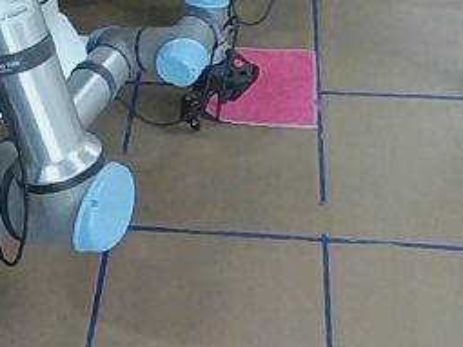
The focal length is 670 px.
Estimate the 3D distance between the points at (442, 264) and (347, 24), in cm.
69.5
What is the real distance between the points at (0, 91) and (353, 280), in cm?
70.0
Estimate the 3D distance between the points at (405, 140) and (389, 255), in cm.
30.4
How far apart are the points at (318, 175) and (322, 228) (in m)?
0.13
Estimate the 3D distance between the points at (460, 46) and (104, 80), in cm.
92.1
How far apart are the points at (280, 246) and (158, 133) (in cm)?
37.2
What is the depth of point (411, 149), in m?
1.36
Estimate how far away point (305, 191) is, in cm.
130.2
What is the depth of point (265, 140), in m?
1.38
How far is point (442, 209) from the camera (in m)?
1.27
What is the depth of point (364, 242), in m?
1.23
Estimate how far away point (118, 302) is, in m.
1.16
